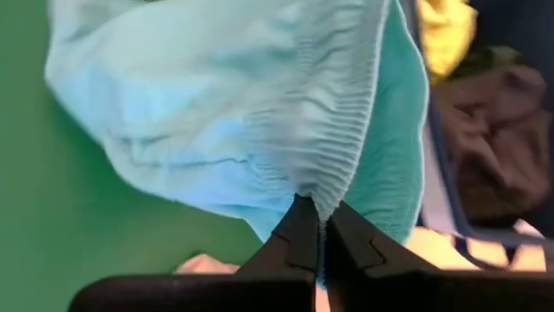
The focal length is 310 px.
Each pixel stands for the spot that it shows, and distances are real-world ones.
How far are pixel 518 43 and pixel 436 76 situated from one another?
0.552 ft

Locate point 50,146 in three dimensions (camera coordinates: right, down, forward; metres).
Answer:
(-0.225, -0.009, 0.313)

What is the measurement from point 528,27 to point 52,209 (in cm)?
65.1

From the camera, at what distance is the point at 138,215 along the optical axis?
0.35 m

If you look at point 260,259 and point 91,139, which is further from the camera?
point 91,139

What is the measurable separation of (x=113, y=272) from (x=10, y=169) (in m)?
0.14

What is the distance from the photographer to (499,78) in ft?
1.40

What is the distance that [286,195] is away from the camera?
0.395 ft

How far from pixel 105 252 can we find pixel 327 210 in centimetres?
31.5

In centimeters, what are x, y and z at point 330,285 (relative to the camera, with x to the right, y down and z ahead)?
(1.5, 3.6, 8.6)

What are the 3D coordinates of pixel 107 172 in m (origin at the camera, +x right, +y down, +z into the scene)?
(-0.181, 0.018, 0.338)

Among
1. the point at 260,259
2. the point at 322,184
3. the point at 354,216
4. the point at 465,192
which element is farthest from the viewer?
the point at 465,192

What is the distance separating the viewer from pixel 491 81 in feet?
1.40

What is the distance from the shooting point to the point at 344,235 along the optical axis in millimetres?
74

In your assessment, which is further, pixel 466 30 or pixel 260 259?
pixel 466 30

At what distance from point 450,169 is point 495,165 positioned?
0.452ft

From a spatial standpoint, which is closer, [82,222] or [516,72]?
[82,222]

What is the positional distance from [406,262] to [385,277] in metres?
0.01

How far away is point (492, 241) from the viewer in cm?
26.4

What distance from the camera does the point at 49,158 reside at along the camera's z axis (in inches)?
12.26

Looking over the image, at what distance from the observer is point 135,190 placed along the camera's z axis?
0.35 meters

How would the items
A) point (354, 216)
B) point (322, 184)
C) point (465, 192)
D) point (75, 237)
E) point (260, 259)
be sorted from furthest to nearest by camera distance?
1. point (465, 192)
2. point (75, 237)
3. point (322, 184)
4. point (354, 216)
5. point (260, 259)

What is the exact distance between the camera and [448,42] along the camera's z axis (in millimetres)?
406
